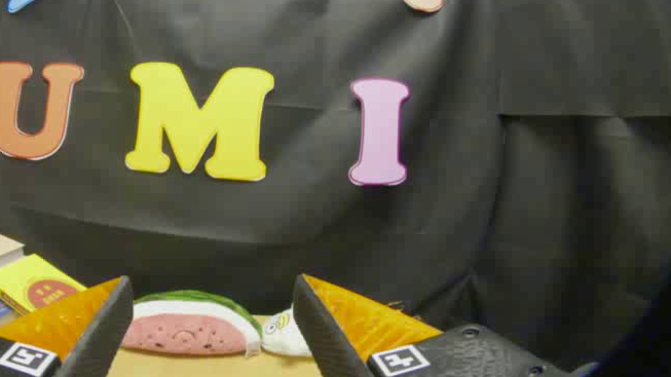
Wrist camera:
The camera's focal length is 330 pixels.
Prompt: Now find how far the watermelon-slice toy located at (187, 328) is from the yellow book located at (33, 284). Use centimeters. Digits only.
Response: 34.3

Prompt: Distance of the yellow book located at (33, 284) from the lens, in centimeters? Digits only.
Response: 43.9

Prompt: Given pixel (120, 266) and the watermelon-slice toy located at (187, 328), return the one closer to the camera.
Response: watermelon-slice toy located at (187, 328)

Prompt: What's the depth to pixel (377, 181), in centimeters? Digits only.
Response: 87.4

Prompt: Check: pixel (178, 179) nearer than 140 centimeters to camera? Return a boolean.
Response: true

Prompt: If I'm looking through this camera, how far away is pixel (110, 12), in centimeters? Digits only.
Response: 60.4

